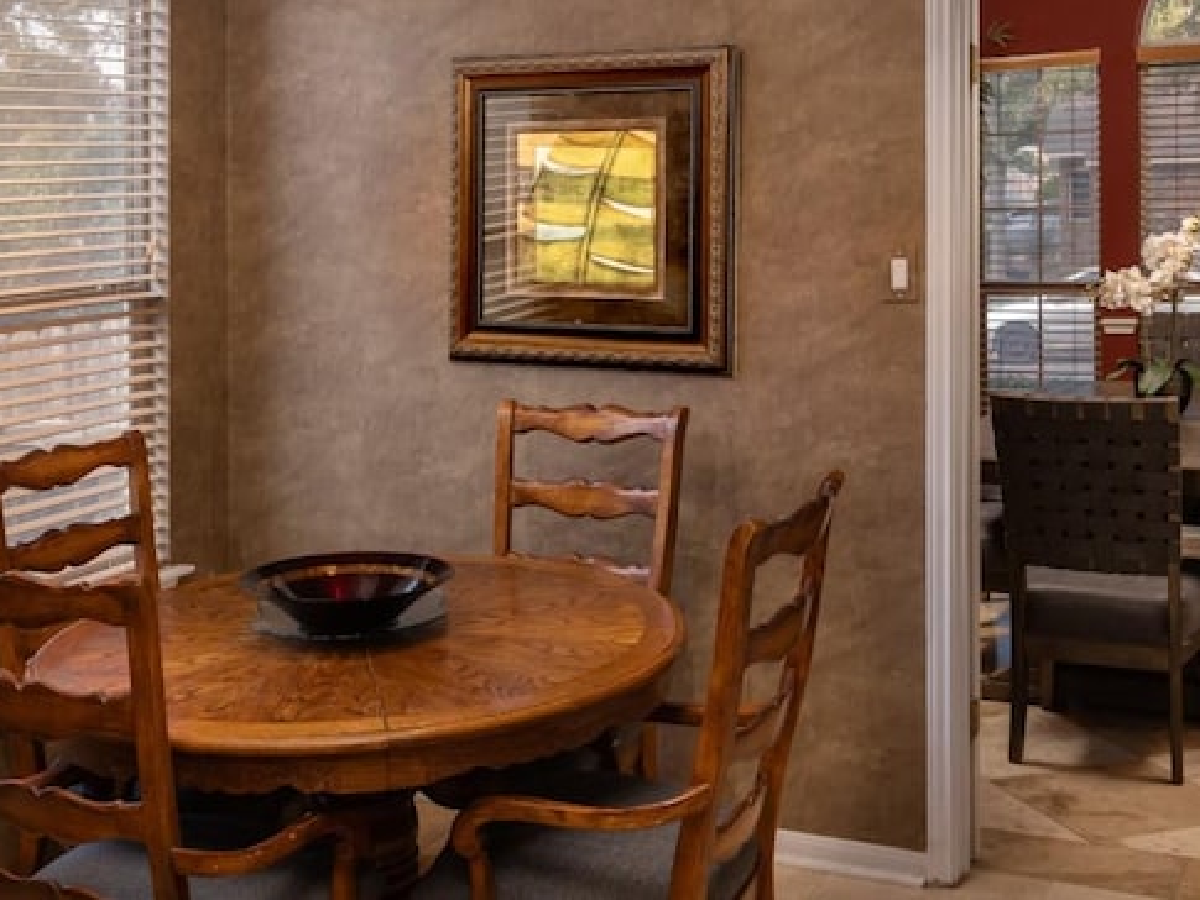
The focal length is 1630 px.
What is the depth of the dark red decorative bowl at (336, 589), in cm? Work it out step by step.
Edge pixels: (246, 583), (451, 568)
Actual size ≈ 37.1 cm
Size in pixels = √((451 − 246)² + (583 − 568)²) = 206 px
Depth = focal length × actual size ÷ size in pixels = 1630 × 37.1 ÷ 206 = 293.6 cm
